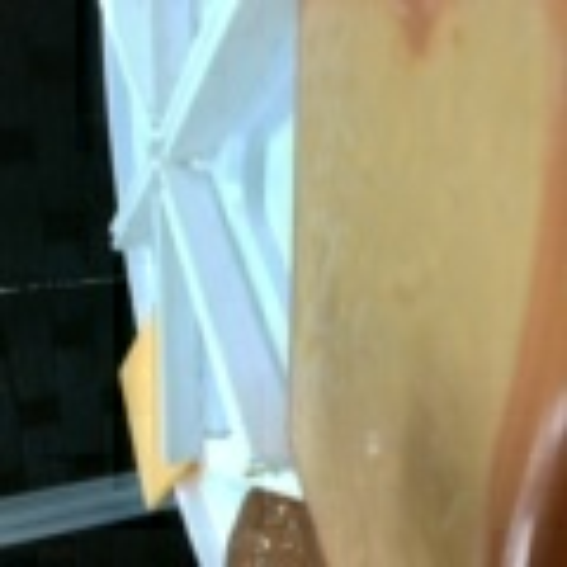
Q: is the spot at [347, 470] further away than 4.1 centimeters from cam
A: Yes
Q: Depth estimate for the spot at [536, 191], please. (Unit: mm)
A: Around 42 millimeters
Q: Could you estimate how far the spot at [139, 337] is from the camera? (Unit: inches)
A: Around 11.1 inches
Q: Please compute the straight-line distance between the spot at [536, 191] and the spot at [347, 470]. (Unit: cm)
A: Around 5.4 centimeters
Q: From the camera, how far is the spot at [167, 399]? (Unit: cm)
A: Around 20.2 centimeters
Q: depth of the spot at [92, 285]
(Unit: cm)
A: Around 66.5 centimeters
